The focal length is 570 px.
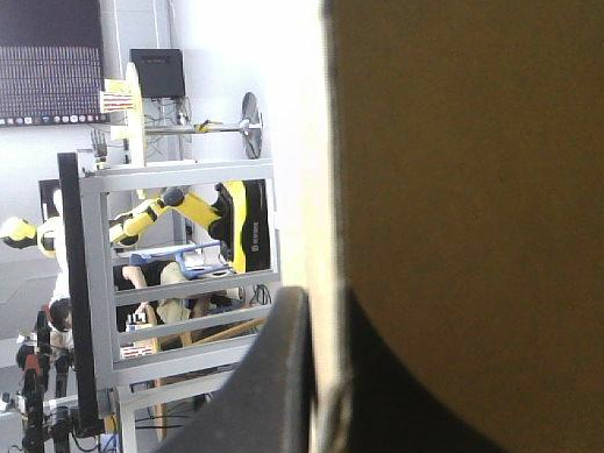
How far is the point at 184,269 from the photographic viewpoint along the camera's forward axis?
5.083 metres

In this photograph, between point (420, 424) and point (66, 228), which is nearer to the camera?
point (420, 424)

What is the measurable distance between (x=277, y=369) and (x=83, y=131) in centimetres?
648.6

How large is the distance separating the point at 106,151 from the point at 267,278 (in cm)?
195.2

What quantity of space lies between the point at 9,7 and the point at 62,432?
4.941 m

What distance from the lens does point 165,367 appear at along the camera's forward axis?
216.1 centimetres

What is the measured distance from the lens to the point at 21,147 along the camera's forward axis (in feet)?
19.253

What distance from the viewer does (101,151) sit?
15.067 ft

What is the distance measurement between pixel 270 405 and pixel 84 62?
6492mm

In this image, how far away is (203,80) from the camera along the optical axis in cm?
515.9

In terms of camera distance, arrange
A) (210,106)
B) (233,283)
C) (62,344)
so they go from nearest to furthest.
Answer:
(62,344) < (233,283) < (210,106)

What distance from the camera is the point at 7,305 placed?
19.594 ft

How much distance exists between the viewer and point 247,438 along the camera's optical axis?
0.230ft

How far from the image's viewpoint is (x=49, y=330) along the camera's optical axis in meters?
2.721

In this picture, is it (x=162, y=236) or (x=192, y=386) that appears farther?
(x=162, y=236)

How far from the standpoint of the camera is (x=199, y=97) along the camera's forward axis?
5.354 meters

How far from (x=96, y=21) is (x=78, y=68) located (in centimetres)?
51.3

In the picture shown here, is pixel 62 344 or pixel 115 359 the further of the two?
pixel 62 344

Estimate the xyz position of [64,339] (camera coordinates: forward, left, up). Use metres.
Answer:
(2.743, 1.091, -0.515)

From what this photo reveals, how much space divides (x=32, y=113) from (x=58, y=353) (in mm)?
3947

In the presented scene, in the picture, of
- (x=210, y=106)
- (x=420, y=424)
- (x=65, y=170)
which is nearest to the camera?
(x=420, y=424)

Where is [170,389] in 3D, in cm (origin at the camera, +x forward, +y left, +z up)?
(237.4, 52.1, -64.3)

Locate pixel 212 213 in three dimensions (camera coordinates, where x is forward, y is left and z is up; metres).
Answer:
(4.403, 0.682, 0.100)
